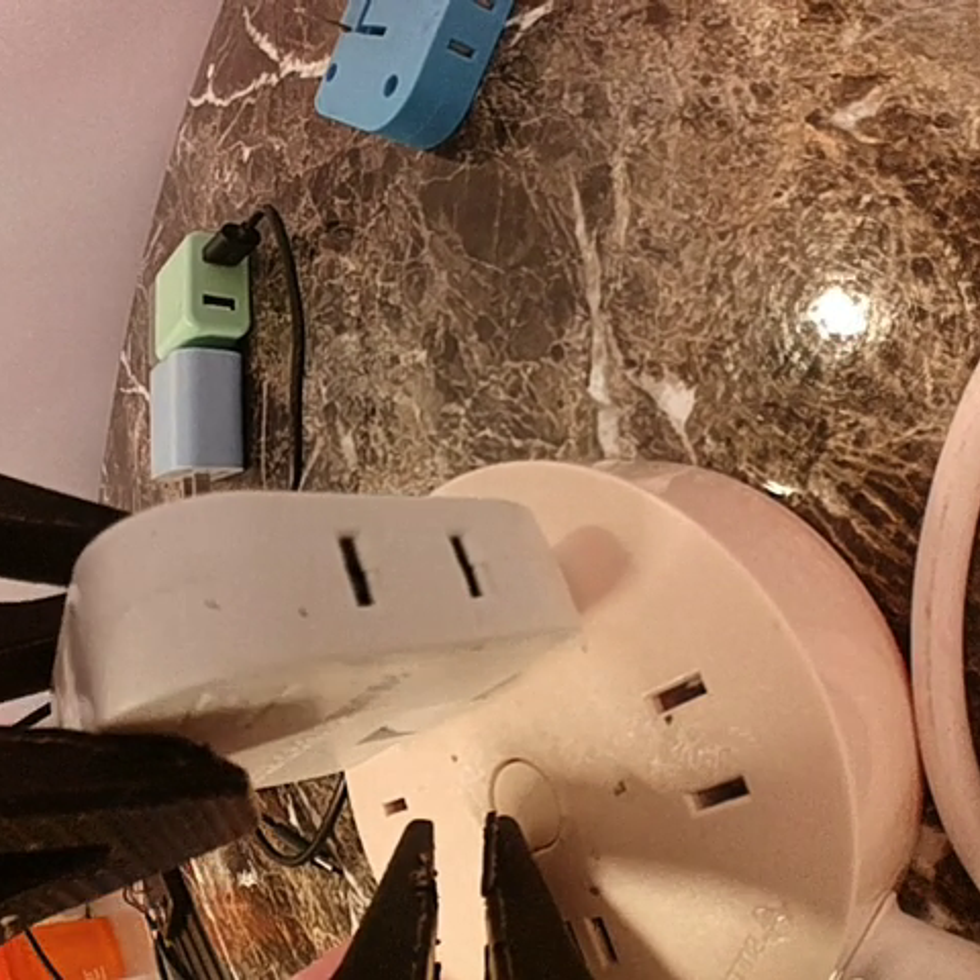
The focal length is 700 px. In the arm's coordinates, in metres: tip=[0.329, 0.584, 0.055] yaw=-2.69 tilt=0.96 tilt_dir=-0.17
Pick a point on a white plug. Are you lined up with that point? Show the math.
White plug: pixel (295, 631)
Spot straight below the gripper: (612, 784)
Error right in the image ≈ 0.018 m (as if seen from straight overhead; perspective puts the point's pixel left of the landing spot)
Error up in the image ≈ 0.038 m
Image right, in the arm's axes = (cos(yaw), sin(yaw)) = (cos(-2.69), sin(-2.69)) = (-0.900, -0.436)
Image up, in the arm's axes = (-sin(yaw), cos(yaw)) = (0.436, -0.900)
Move = error right * image right + error up * image up = 0.018 * (-0.900, -0.436) + 0.038 * (0.436, -0.900) = (0.000, -0.042) m
New position = tip + move = (0.329, 0.584) + (0.000, -0.042) = (0.329, 0.542) m
Length of the move = sqrt(0.000^2 + (-0.042)^2) = 0.042 m
Lined up (within 0.02 m)? 0.042 >= 0.02, so no
